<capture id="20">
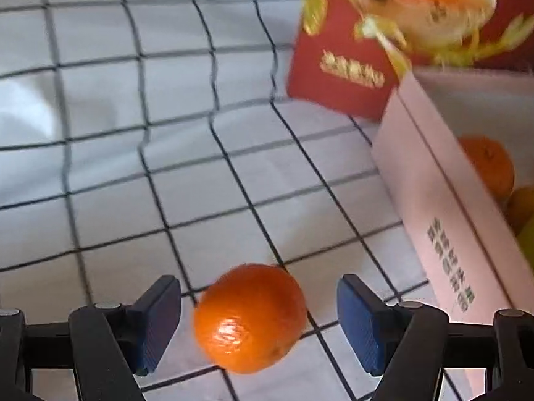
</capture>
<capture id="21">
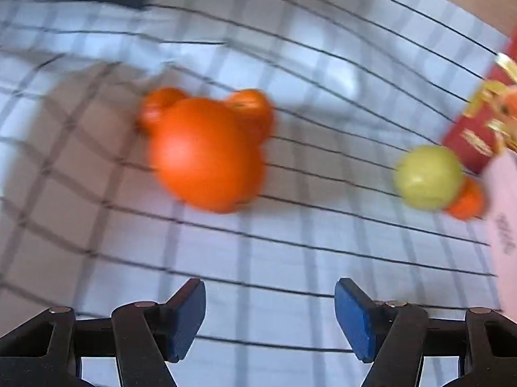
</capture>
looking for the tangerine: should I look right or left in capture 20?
Right

